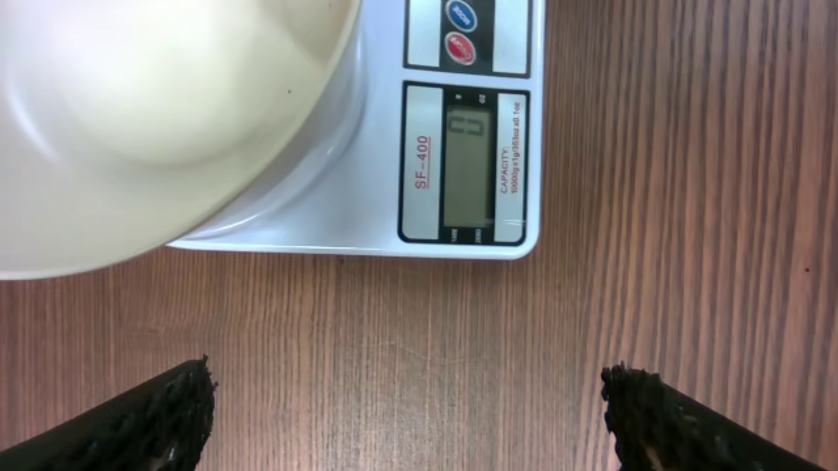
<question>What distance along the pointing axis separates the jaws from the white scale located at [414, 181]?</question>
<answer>Approx. 99 mm</answer>
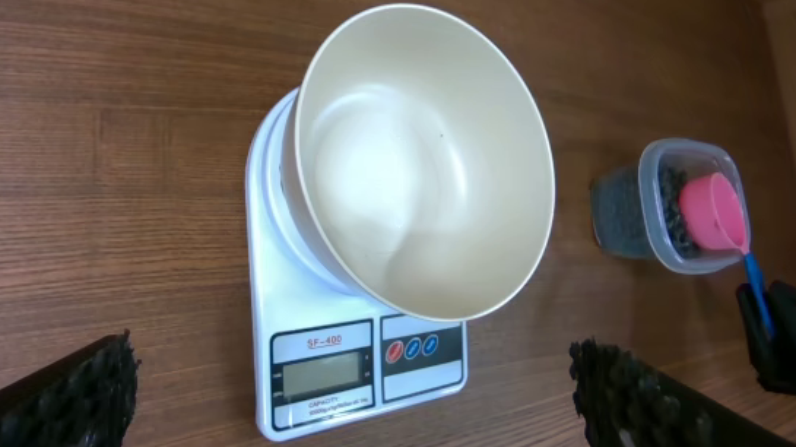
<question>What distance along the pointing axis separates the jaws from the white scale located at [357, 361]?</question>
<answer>Approx. 148 mm</answer>
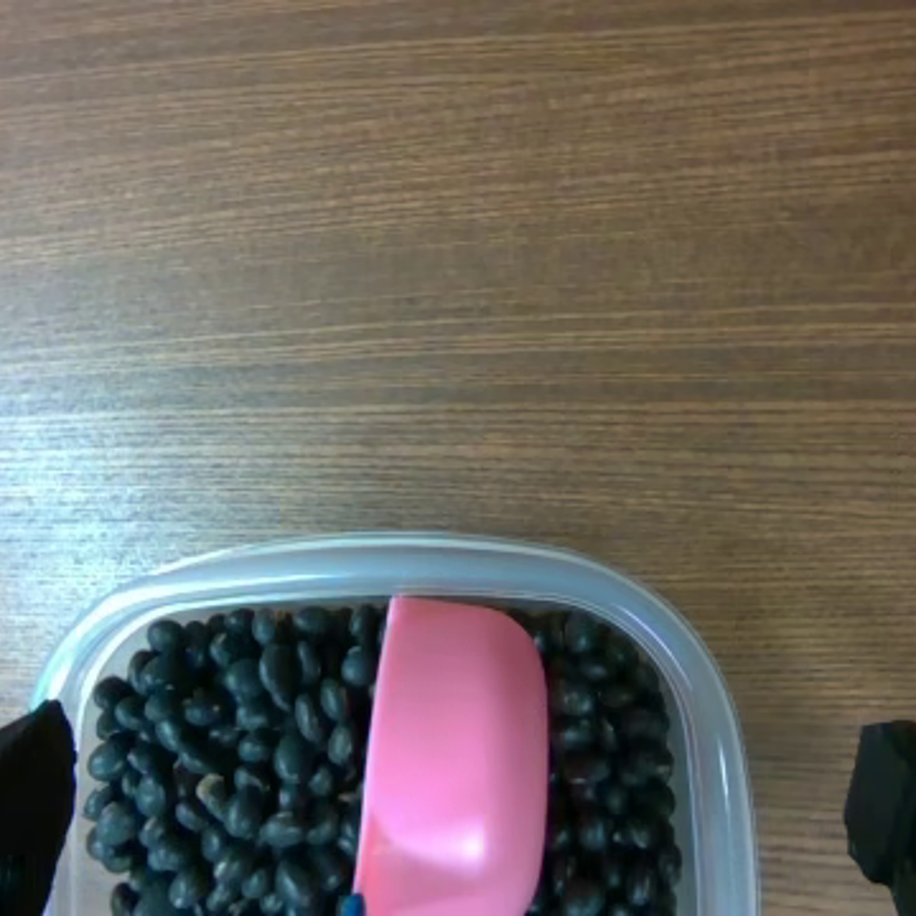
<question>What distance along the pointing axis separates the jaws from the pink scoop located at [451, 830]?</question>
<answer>Approx. 37 mm</answer>
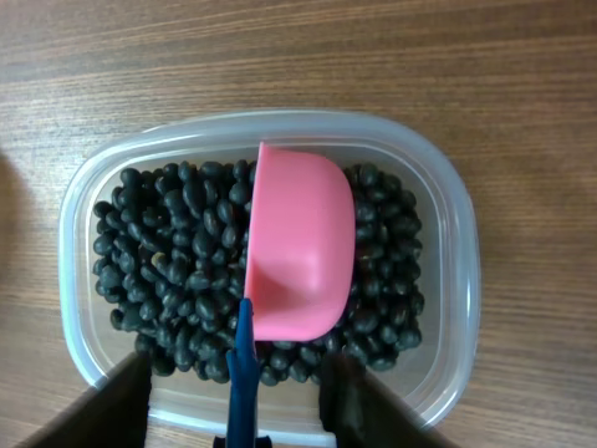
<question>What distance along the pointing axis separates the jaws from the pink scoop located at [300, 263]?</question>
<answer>Approx. 36 mm</answer>
